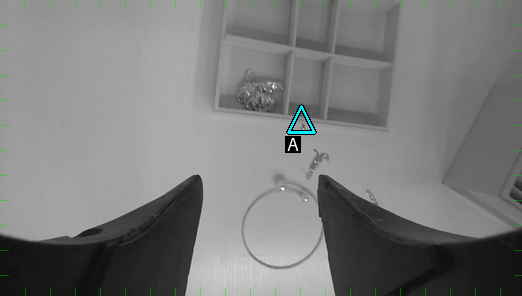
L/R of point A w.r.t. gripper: Right.
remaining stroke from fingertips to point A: 14.7 cm.
